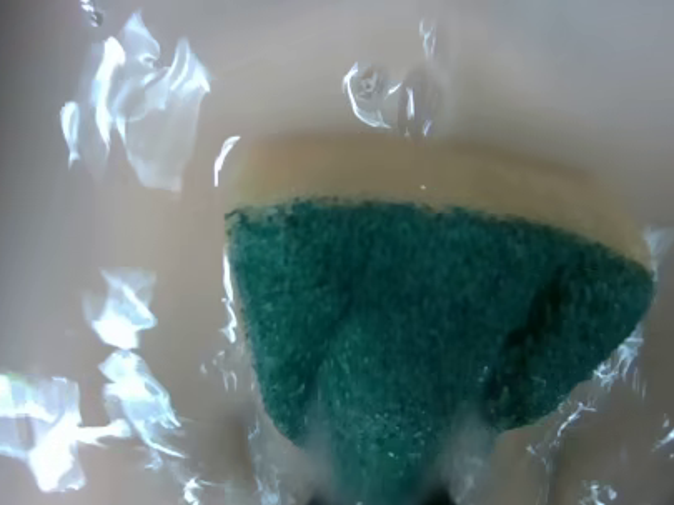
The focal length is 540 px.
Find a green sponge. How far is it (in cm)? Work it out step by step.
Location: (426, 325)
Opposite edges: (258, 378), (550, 168)
Span in the image = sqrt((550 - 258)^2 + (378 - 168)^2) = 360 px
Physical span ≈ 5.9 cm
Distance = focal length * physical span / span in the image = 540 * 5.9 / 360 = 8.8 cm
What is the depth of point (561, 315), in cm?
8.8
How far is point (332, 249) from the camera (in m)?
0.085
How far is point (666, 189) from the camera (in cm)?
8.9
